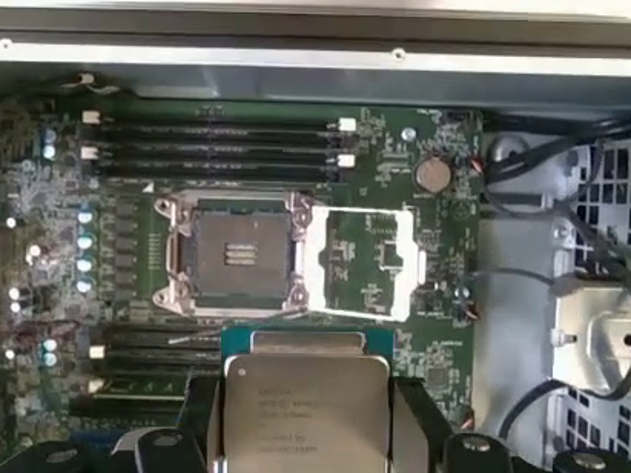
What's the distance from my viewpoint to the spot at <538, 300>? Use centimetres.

39.8 cm.

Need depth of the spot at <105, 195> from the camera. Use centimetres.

35.1 cm.

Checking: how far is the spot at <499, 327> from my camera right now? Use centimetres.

39.6 cm.

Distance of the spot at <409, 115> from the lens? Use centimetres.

36.6 cm.

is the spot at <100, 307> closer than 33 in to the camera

Yes.

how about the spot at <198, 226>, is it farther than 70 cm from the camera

No.

